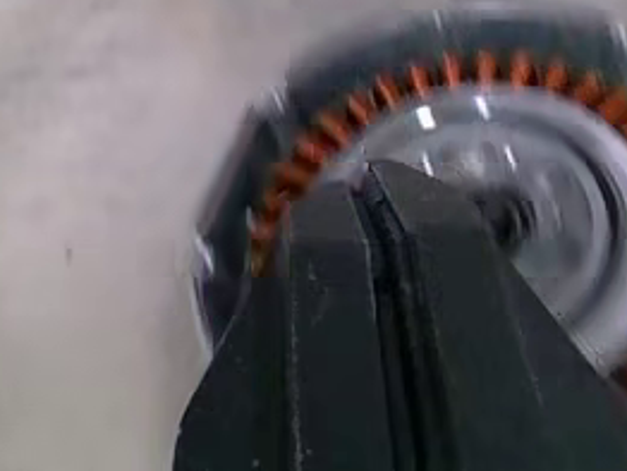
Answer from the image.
The spot at pixel (187, 101) appears at a camera distance of 19 cm.
Of the spot at pixel (77, 10) and the spot at pixel (8, 438), the one in front from the camera's view is the spot at pixel (8, 438).
The camera sees the spot at pixel (82, 106) at a depth of 19 cm.
distance from the spot at pixel (355, 166) to the spot at pixel (65, 65) is roughly 10 cm
